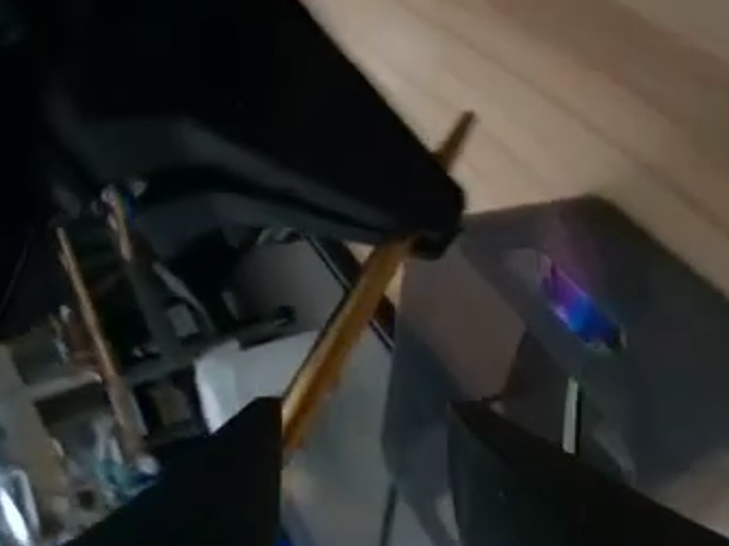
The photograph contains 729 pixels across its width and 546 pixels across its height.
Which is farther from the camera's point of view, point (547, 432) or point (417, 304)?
point (547, 432)

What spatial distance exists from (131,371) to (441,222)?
365.9 centimetres

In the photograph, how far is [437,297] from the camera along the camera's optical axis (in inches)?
13.19

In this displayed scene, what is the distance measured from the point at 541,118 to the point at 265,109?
215 millimetres

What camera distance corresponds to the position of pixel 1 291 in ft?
0.574

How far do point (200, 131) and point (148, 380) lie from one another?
152.47 inches

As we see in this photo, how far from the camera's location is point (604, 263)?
276 mm

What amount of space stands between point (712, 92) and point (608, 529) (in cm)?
22.7

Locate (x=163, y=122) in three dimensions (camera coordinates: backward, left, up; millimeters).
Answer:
(-141, 41, 30)

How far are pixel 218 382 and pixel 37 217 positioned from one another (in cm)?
306.9

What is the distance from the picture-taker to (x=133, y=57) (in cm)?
14.0

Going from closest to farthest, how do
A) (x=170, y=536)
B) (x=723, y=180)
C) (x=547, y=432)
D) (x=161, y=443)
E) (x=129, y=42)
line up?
(x=170, y=536), (x=129, y=42), (x=723, y=180), (x=547, y=432), (x=161, y=443)

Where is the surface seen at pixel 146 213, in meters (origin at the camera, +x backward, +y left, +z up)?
(-0.169, 0.054, 0.014)

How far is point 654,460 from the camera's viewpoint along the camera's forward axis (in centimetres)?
22.7

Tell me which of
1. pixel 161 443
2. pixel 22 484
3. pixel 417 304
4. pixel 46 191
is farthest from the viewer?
pixel 22 484

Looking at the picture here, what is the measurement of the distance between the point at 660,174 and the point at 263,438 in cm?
24.2

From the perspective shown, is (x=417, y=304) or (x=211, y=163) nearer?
(x=211, y=163)

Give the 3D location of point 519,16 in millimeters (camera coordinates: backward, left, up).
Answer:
(-327, -69, 115)

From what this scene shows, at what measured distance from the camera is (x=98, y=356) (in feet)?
12.258

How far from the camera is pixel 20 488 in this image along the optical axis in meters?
4.626

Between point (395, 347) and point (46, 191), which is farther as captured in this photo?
point (395, 347)

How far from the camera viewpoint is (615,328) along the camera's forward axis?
25.3cm

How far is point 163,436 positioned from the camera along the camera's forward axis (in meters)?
3.792
